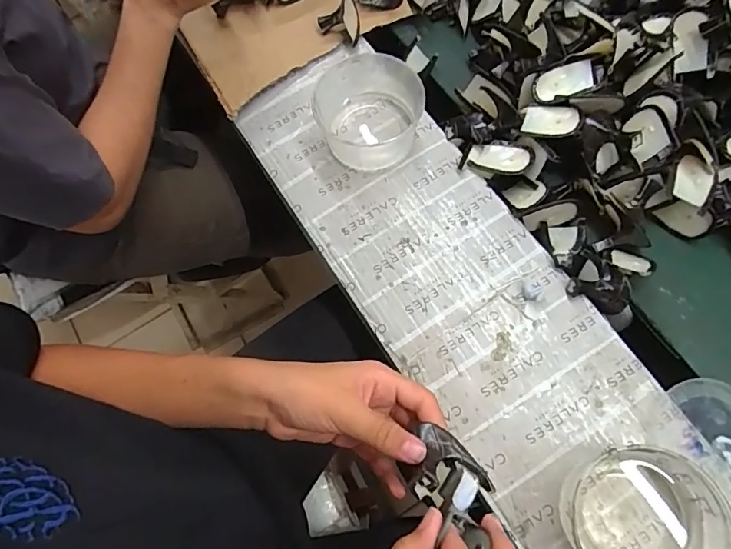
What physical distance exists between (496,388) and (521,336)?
58 millimetres

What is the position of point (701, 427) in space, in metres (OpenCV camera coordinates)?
(0.310, 0.141, 0.442)

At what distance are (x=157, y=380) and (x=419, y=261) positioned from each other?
0.273 meters

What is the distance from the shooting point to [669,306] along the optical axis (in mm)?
491

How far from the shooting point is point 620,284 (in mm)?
473

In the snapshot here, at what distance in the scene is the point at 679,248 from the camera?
1.688ft

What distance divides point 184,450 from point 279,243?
1.645 ft

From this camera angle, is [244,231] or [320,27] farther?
[244,231]

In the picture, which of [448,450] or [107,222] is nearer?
[448,450]

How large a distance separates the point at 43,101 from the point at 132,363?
29.0 centimetres

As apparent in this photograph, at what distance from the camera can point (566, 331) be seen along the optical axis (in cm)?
47.5

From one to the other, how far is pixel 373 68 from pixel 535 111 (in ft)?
0.615

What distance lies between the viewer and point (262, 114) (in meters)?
0.586

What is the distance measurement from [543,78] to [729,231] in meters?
0.259

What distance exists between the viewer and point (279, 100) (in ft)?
1.955

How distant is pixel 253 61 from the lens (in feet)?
1.992

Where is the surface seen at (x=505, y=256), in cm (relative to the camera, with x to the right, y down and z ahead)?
(14.8, -1.9, 50.4)

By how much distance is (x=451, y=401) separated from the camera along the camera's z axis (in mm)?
462

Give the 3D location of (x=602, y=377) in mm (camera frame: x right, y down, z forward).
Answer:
(227, 99, 459)

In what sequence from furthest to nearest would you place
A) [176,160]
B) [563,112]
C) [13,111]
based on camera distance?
[176,160] > [563,112] > [13,111]

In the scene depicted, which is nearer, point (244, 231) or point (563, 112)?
point (563, 112)

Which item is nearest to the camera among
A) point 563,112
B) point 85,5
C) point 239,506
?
point 239,506

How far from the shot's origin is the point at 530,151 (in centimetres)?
53.6
